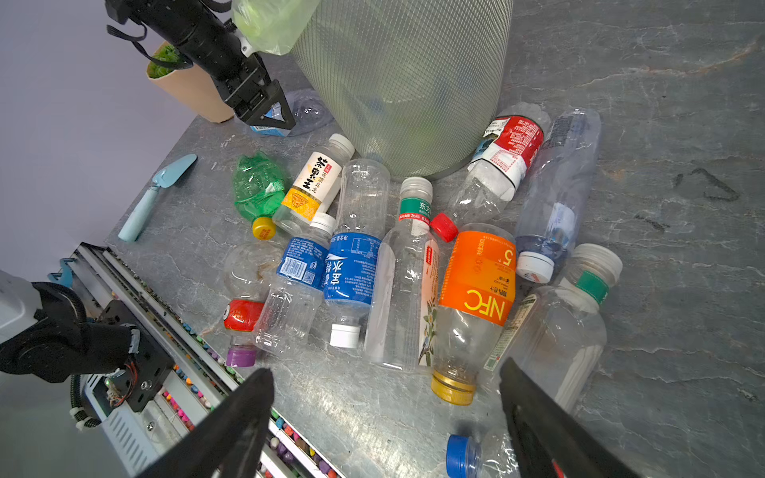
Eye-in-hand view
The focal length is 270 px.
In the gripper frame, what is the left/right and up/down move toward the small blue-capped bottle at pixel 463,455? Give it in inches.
To center the small blue-capped bottle at pixel 463,455 on the tool axis, the gripper moves 2.6 in to the right and 6.9 in down.
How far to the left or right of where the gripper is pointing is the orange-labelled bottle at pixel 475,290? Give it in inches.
Roughly 3.4 in to the right.
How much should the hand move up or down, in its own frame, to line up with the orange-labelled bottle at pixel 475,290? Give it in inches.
The up/down offset of the orange-labelled bottle at pixel 475,290 from the tool axis, in gripper coordinates, is 2.9 in down.
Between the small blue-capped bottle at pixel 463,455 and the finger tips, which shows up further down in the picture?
In the picture, the small blue-capped bottle at pixel 463,455 appears further down.
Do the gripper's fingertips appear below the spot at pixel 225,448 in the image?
No.
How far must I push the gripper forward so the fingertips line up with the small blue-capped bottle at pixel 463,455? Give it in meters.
The small blue-capped bottle at pixel 463,455 is 0.060 m ahead.
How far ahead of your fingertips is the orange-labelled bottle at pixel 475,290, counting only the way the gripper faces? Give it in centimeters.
Something like 13.8 cm.
